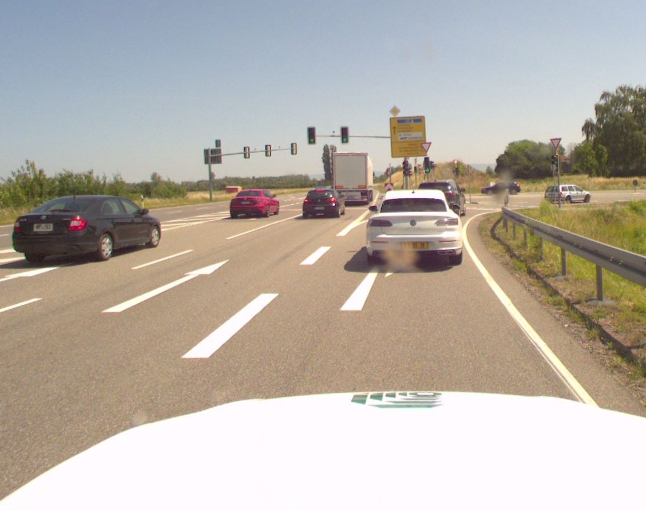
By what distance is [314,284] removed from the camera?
8914 mm

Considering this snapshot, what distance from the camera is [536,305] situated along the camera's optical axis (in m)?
6.83

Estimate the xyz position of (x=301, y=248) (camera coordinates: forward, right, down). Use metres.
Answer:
(13.99, -0.45, -0.20)

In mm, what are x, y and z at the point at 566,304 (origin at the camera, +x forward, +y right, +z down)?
(6803, 3093, 617)

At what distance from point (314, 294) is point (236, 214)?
66.7 feet

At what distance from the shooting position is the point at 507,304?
22.4 feet

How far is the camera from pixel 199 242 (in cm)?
1672

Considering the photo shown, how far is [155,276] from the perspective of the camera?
10.3 meters

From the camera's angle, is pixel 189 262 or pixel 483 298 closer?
pixel 483 298

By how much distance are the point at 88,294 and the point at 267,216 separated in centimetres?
1962

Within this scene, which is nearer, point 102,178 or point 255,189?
point 255,189

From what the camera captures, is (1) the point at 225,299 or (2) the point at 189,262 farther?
(2) the point at 189,262

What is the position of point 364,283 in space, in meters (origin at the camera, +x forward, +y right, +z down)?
(8.74, 0.70, 0.42)

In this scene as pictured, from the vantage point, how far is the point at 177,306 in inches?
300

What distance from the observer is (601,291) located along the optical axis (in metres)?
7.08

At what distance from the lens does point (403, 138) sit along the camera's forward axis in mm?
40461

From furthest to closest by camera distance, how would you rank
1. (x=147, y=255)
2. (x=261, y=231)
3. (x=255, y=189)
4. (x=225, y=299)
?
(x=255, y=189) → (x=261, y=231) → (x=147, y=255) → (x=225, y=299)

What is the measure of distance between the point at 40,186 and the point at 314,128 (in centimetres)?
1909

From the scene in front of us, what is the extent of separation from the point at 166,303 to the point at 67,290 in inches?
91.3

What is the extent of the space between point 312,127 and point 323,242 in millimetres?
27613

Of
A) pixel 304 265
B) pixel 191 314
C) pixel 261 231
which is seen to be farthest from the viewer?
pixel 261 231

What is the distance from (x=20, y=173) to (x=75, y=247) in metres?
31.6

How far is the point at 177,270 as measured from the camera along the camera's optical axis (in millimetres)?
11049
